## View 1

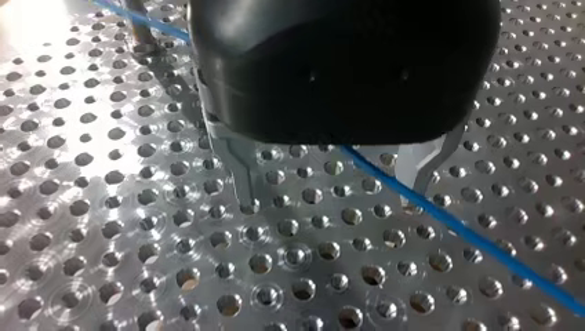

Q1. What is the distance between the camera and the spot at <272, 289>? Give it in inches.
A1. 6.3 inches

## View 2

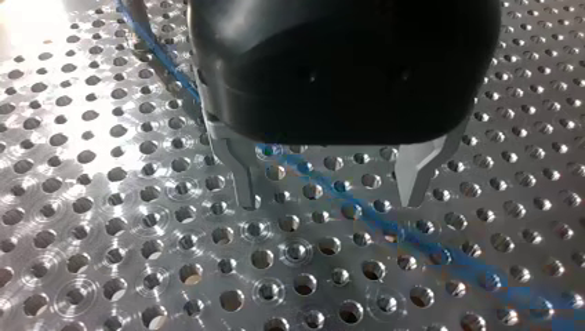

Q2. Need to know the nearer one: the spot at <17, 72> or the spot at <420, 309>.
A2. The spot at <420, 309>

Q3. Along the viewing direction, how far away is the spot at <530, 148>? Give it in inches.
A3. 8.2 inches

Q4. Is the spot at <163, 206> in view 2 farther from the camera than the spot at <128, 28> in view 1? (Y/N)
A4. N

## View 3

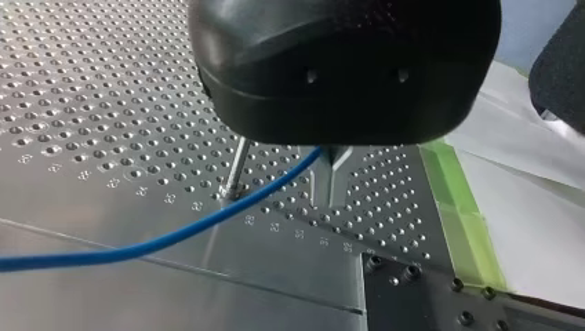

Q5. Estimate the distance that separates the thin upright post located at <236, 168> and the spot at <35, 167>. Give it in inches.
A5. 5.3 inches

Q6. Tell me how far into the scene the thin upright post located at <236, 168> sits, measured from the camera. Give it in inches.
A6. 12.2 inches

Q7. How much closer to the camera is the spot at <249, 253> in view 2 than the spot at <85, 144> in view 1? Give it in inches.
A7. 1.3 inches

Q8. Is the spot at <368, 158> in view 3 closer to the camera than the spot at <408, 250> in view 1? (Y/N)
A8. N

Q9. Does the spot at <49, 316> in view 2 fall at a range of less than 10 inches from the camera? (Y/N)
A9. Y

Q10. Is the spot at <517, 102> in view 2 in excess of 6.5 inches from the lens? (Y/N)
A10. Y

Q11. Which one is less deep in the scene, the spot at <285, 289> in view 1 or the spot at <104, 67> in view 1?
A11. The spot at <285, 289> in view 1

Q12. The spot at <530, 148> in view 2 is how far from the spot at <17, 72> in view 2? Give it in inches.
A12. 11.0 inches

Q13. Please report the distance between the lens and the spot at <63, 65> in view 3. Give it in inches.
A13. 14.9 inches

